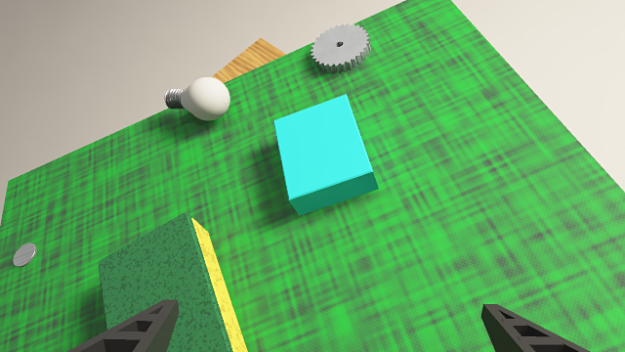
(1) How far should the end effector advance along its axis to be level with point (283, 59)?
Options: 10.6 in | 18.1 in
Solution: 10.6 in
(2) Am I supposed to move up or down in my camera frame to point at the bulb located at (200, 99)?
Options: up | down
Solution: up
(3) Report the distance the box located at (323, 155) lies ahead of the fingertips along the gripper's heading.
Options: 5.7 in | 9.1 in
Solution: 5.7 in
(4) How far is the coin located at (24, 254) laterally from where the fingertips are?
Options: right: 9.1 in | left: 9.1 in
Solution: left: 9.1 in
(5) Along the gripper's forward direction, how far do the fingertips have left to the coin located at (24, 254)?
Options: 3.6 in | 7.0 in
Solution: 7.0 in
